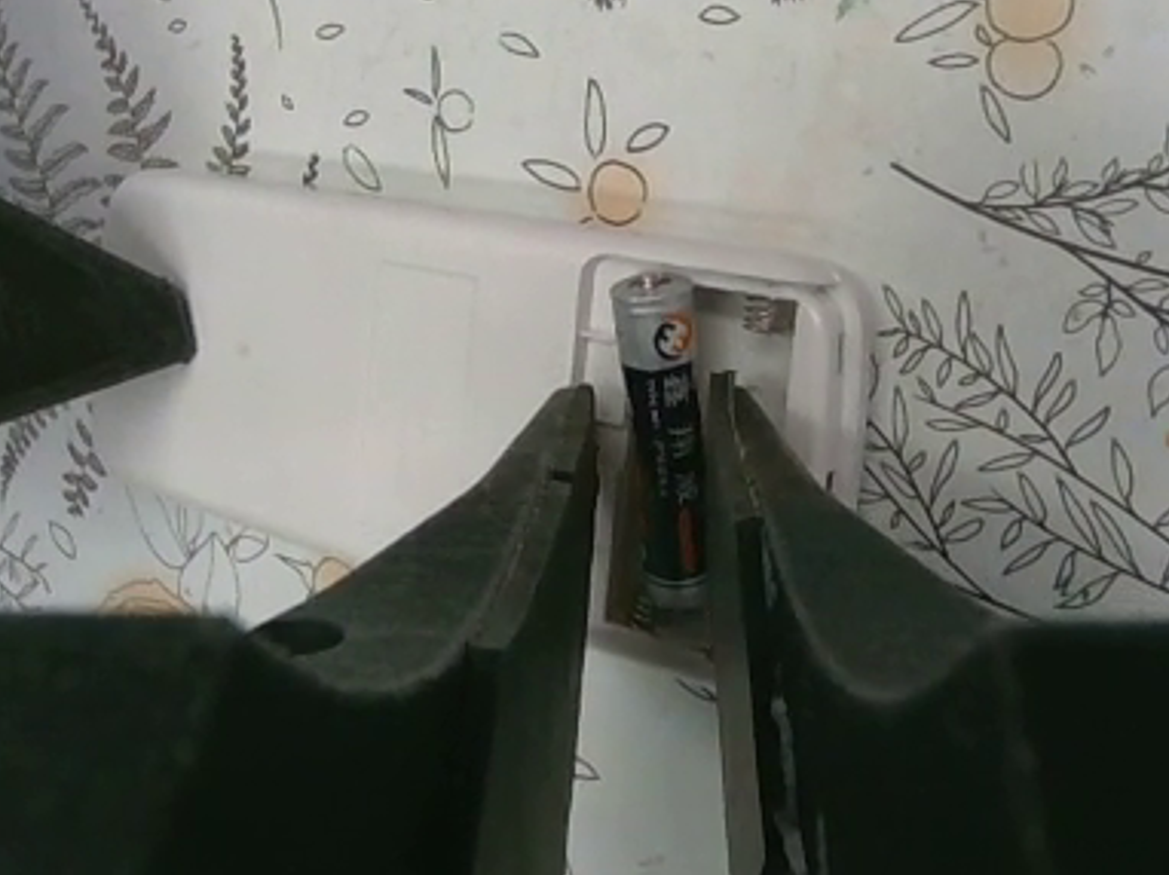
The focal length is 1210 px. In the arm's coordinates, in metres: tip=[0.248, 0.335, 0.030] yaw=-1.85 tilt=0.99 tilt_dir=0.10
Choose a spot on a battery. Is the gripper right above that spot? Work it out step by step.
Battery: at (656, 298)
Where the gripper would land: (650, 418)
Gap right in the image: about 0.004 m
Gap up in the image: about 0.015 m
Image right, in the arm's axes = (cos(yaw), sin(yaw)) = (cos(-1.85), sin(-1.85)) = (-0.276, -0.961)
Image up, in the arm's axes = (-sin(yaw), cos(yaw)) = (0.961, -0.276)
Move = gap right * image right + gap up * image up = 0.004 * (-0.276, -0.961) + 0.015 * (0.961, -0.276) = (0.013, -0.008) m
Goal = tip + move = (0.248, 0.335) + (0.013, -0.008) = (0.261, 0.327) m
Distance to move = sqrt(0.013^2 + (-0.008)^2) = 0.015 m
Lined up (within 0.02 m)? 0.015 < 0.02, so yes
